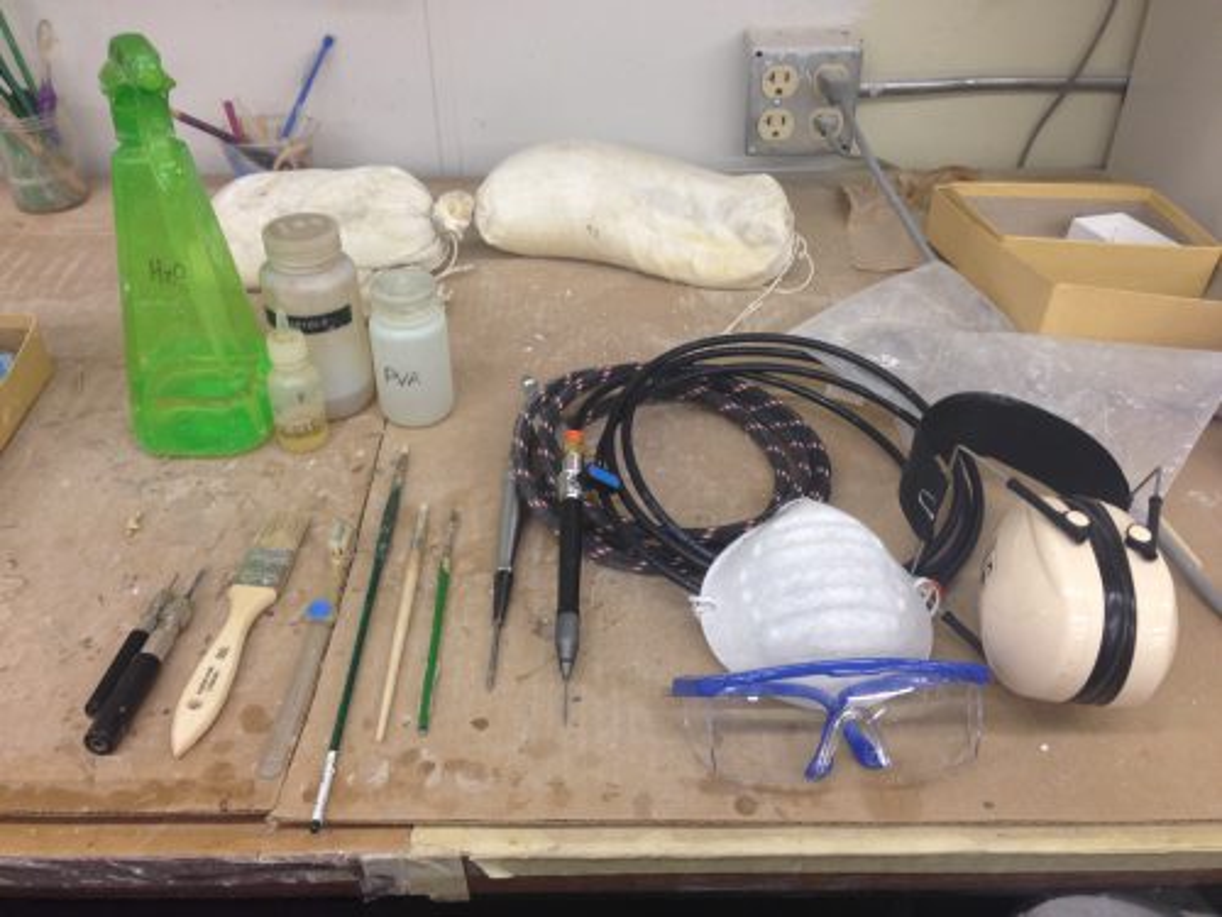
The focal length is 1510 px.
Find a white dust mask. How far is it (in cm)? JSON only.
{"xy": [810, 595], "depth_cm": 75.7}
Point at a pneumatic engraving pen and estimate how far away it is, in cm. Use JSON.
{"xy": [507, 551], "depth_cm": 83.1}
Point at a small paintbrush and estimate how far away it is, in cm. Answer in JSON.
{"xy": [235, 627], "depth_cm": 78.9}
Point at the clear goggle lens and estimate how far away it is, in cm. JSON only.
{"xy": [849, 732], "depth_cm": 74.2}
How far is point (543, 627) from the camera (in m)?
0.801
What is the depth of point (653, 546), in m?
0.840
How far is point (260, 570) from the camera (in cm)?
82.0
